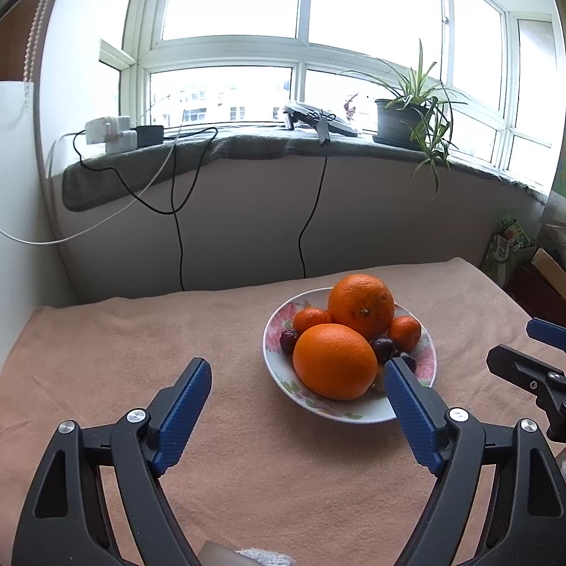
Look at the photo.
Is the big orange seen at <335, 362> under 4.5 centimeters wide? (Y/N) N
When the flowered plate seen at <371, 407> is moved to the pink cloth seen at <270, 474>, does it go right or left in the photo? left
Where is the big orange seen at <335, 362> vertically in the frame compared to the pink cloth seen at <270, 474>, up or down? up
